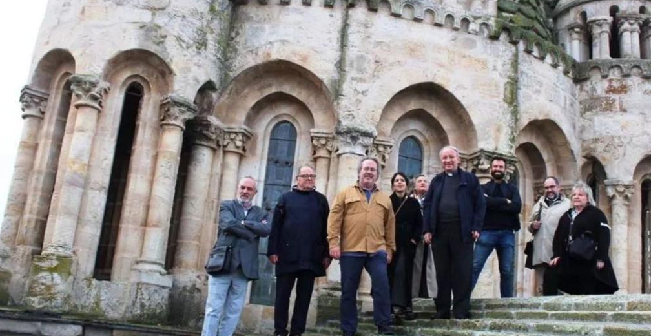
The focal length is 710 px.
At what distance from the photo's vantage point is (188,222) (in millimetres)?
13286

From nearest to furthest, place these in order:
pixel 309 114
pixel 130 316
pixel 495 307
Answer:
pixel 495 307 → pixel 130 316 → pixel 309 114

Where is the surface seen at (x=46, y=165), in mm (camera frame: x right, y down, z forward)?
(-4922, -51, 12477)

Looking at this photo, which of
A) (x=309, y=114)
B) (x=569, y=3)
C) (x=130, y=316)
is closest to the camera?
(x=130, y=316)

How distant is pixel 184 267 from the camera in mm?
13045

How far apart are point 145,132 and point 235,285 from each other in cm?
578

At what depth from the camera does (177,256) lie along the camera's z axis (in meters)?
13.2

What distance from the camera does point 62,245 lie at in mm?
11212

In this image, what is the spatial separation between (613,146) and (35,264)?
1295 centimetres

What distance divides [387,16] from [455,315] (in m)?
7.92

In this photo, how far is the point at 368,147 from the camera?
1385cm

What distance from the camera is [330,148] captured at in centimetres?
1417

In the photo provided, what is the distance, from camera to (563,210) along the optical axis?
32.4ft

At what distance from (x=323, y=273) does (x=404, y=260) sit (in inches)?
57.2

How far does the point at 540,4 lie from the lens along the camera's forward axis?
1830 centimetres

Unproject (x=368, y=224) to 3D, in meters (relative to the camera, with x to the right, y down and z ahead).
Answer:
(0.48, 0.64, 7.95)

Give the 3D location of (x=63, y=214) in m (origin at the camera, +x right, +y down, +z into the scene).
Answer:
(-4.20, 0.74, 11.36)

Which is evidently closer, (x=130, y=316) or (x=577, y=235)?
(x=577, y=235)

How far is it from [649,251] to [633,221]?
0.85 m

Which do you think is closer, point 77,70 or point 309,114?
point 77,70

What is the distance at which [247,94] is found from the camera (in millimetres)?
14441

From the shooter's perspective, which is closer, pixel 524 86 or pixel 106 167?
pixel 106 167

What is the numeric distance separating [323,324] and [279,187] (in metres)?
3.26
